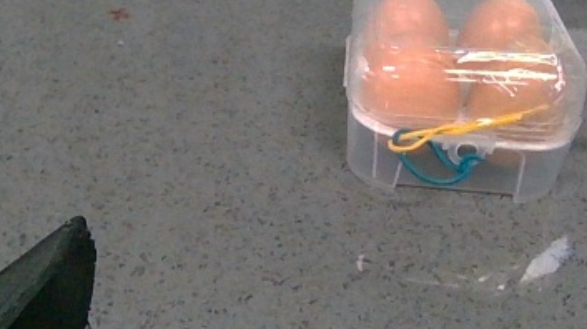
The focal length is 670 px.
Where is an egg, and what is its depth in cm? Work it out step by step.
Location: (503, 19)
Opposite edges: (466, 21), (541, 21)
Size in pixels = 541 - 466 = 75 px
Actual size ≈ 3.4 cm
Depth = focal length × actual size / size in pixels = 670 × 3.4 / 75 = 30.4 cm
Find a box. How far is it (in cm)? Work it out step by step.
Location: (463, 72)
Opposite edges: (345, 77), (584, 95)
Size in pixels = √((584 - 345)² + (95 - 77)²) = 240 px
Actual size ≈ 9.7 cm
Depth = focal length × actual size / size in pixels = 670 × 9.7 / 240 = 27.1 cm
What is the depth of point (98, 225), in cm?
26.0
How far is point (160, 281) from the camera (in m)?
0.236
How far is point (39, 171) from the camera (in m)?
0.285
